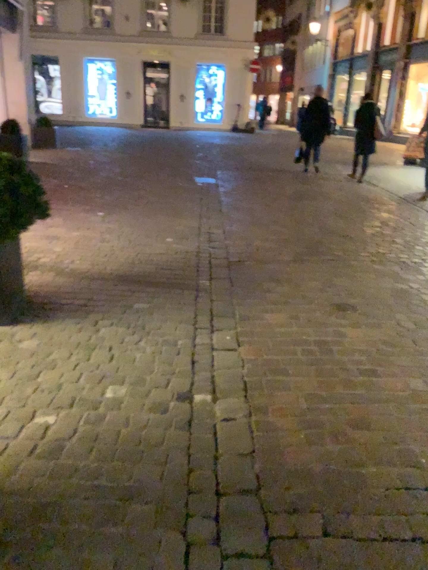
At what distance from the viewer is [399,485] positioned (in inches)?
67.7

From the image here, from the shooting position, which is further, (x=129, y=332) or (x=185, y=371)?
(x=129, y=332)

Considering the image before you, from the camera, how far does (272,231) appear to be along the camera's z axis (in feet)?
16.4

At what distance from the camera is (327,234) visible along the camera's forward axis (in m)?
4.95

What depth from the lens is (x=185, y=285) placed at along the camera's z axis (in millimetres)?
3545

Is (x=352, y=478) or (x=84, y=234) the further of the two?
(x=84, y=234)

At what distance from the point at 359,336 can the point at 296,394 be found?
76 cm

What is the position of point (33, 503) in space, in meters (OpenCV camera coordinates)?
(-0.60, 0.75, 1.58)

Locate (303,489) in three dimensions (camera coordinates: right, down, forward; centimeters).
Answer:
(32, 75, 169)

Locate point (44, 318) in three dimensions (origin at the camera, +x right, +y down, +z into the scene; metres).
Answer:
(-1.02, 0.24, 2.88)

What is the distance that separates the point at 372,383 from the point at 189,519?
120 centimetres

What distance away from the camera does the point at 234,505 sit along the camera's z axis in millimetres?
1636

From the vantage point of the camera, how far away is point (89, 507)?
62.3 inches

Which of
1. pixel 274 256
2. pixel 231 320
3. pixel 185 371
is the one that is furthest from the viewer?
pixel 274 256

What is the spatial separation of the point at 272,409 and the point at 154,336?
0.91 m

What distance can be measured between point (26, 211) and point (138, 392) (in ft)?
4.01

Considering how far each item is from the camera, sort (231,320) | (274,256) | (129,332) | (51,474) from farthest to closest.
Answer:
(274,256) → (231,320) → (129,332) → (51,474)

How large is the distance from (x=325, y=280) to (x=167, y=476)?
2.30 meters

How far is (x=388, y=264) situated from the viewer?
4059 mm

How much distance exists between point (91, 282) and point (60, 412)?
5.03 feet

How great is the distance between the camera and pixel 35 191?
275 cm

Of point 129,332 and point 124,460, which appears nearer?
point 124,460

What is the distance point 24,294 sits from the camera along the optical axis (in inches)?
125
